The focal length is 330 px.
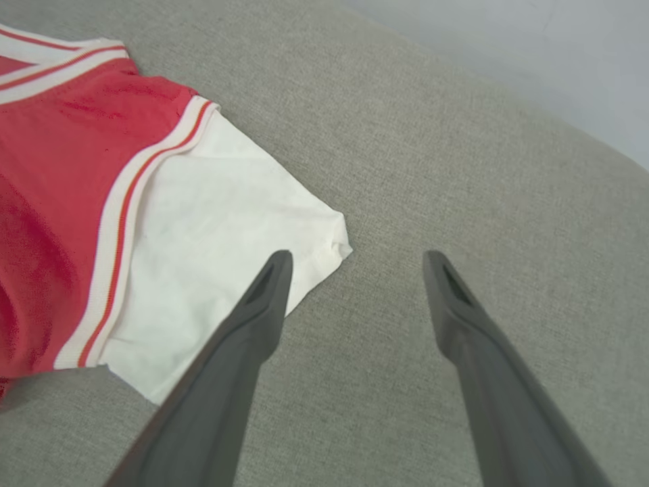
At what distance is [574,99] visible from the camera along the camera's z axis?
0.40 metres

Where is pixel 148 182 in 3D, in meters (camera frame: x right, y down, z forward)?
(-0.096, -0.033, 0.186)

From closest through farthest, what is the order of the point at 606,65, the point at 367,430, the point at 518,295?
1. the point at 367,430
2. the point at 518,295
3. the point at 606,65

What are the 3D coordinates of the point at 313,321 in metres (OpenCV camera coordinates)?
(-0.006, 0.045, 0.191)

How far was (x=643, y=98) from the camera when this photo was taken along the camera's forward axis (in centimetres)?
35.0

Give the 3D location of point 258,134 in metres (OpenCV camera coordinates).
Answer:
(-0.042, -0.070, 0.214)

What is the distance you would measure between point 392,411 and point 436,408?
0.03 m

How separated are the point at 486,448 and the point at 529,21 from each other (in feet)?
1.49

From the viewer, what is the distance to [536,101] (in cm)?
42.4

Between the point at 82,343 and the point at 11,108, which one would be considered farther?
the point at 11,108

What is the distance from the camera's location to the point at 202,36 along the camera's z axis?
23.2 centimetres

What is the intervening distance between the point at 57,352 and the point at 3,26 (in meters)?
0.22

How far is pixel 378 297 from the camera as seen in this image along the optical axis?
0.20 m

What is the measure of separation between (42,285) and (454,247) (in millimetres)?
228

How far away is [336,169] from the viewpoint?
21.5cm

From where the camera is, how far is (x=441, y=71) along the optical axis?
0.845ft

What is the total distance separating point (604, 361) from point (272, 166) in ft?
0.85

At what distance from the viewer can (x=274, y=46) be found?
23.7 cm

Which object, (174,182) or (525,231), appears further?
(525,231)

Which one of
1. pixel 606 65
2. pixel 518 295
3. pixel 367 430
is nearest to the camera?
pixel 367 430

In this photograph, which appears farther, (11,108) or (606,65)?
(606,65)

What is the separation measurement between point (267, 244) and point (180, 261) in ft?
0.15

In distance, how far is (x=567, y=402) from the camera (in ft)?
0.65
